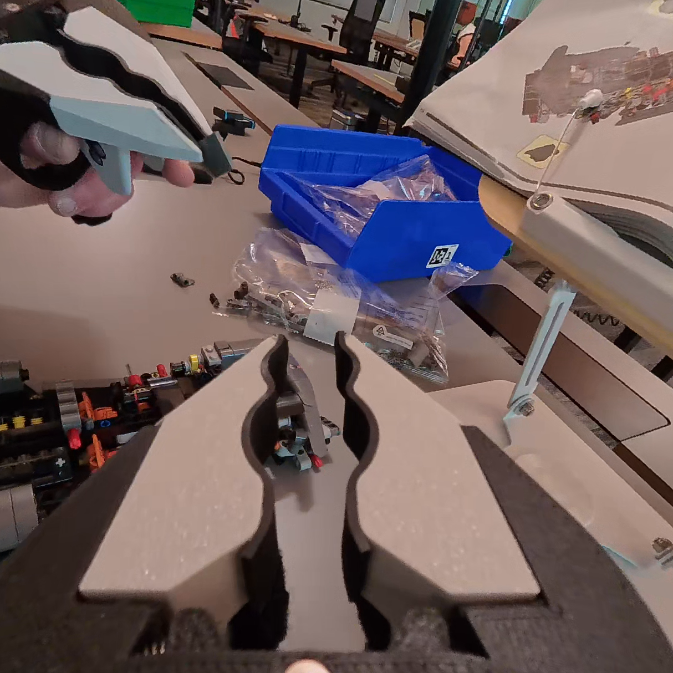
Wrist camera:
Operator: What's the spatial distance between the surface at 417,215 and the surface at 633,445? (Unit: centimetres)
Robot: about 29.7 centimetres
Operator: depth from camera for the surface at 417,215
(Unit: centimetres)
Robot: about 47.9 centimetres
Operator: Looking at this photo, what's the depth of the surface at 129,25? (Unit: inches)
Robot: about 9.0 inches
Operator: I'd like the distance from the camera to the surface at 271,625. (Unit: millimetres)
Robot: about 207 millimetres
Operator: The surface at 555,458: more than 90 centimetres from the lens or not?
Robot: nope
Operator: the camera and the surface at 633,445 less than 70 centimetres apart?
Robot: yep
